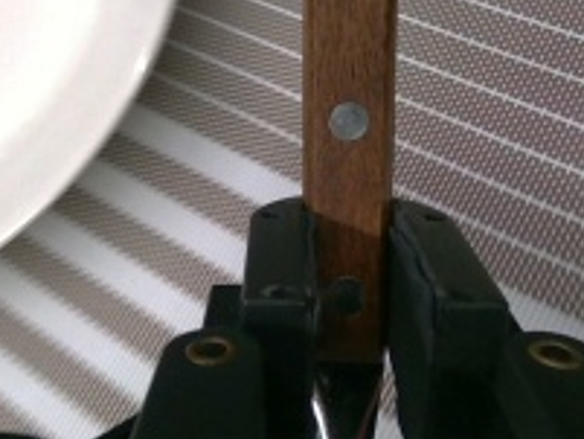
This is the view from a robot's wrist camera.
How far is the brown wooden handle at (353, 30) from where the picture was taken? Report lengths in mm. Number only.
86

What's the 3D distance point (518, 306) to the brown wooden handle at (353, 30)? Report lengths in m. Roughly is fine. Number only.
0.11

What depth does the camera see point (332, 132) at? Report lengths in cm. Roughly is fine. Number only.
9

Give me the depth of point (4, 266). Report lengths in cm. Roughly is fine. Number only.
21

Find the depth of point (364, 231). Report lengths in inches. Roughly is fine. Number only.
4

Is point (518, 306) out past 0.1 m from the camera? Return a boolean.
True

